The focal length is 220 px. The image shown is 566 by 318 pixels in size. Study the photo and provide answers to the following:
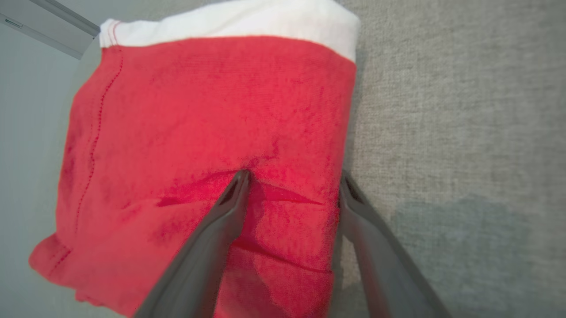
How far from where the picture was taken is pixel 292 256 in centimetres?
9.5

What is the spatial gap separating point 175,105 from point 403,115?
0.128m

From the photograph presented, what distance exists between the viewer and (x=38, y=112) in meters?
0.586

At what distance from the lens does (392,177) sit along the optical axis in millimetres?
85

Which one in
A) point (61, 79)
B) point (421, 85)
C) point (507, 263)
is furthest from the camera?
point (61, 79)

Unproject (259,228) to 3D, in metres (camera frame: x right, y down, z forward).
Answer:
(-0.011, 0.033, 0.103)

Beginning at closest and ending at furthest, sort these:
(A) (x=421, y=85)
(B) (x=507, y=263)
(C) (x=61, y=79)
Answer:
(B) (x=507, y=263) → (A) (x=421, y=85) → (C) (x=61, y=79)

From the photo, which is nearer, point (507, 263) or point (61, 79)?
point (507, 263)

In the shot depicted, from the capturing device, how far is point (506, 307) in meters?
0.064

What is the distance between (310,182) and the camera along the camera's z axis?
0.094m

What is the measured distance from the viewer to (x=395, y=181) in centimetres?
8.5

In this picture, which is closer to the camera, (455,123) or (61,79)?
(455,123)

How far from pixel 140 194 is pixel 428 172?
0.160 meters

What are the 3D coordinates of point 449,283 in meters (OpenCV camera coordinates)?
(0.058, 0.043, 0.072)

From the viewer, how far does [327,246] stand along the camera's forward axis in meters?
0.091

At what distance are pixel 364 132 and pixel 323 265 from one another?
0.193 feet

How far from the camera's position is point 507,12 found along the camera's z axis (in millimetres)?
76

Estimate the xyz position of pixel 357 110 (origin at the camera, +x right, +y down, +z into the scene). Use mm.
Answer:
(34, -21, 95)

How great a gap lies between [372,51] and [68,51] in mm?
974

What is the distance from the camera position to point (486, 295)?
0.220 feet

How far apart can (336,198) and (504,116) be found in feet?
0.216

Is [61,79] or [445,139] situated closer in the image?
[445,139]

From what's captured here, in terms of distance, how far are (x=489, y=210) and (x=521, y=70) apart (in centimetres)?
5.0
